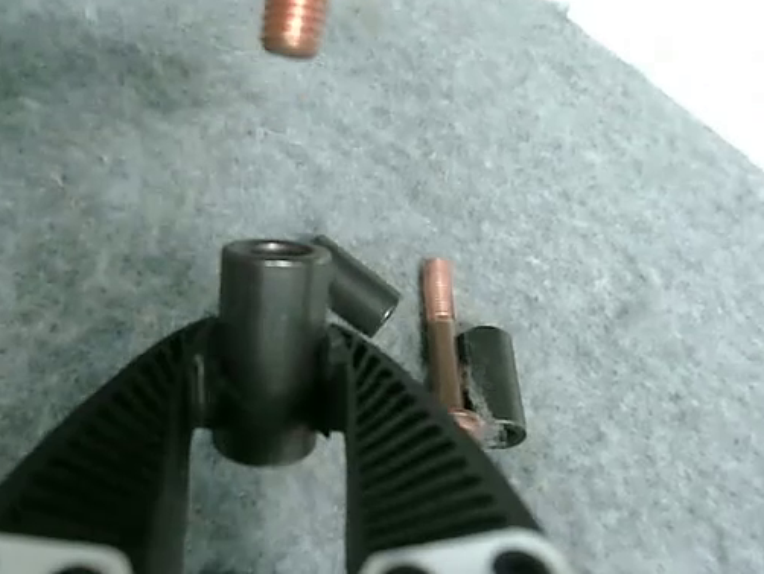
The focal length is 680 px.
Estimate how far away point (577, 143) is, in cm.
33.7
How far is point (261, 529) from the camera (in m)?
0.169
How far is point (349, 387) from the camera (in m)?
0.108
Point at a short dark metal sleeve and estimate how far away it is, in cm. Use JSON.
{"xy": [487, 353], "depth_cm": 21.2}
